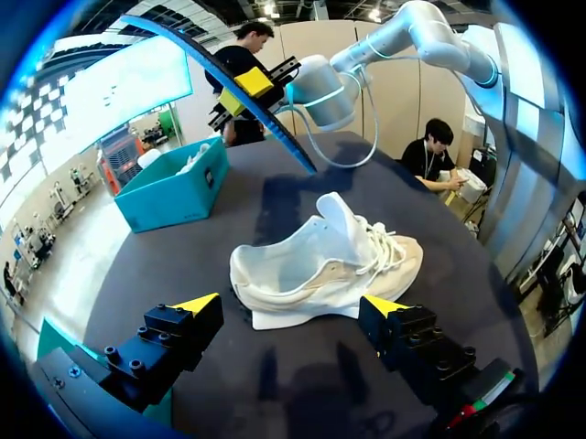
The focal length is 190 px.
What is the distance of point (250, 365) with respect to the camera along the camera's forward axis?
0.21 meters

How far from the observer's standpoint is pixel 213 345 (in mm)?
230

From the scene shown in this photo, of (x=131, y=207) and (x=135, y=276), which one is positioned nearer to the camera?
(x=135, y=276)

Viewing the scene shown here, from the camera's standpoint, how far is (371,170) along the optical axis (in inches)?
22.93

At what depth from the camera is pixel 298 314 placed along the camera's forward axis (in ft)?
0.77

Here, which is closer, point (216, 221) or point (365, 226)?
point (365, 226)

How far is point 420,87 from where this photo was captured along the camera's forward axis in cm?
148.1

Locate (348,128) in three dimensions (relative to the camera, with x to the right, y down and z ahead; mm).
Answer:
(668, -1116, 1997)

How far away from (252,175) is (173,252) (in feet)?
1.24

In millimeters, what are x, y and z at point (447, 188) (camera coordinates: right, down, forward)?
(1142, -258, 1061)

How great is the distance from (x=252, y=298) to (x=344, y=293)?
0.360ft

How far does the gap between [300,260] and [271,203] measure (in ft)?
0.86

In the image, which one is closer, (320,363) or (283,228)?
(320,363)

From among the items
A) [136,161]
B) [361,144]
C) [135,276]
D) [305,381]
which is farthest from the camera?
[136,161]

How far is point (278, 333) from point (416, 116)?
2.63 meters

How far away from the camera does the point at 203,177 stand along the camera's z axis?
1.567 ft

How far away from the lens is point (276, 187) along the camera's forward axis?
21.89 inches

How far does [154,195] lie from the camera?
409 mm

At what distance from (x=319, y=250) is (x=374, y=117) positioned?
88.71 inches

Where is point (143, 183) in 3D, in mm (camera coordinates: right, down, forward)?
(-540, -149, 545)

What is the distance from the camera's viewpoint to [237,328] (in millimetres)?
252

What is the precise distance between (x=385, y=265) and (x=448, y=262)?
0.637ft

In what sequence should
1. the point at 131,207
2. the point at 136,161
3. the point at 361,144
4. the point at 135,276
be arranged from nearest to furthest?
the point at 135,276
the point at 131,207
the point at 361,144
the point at 136,161
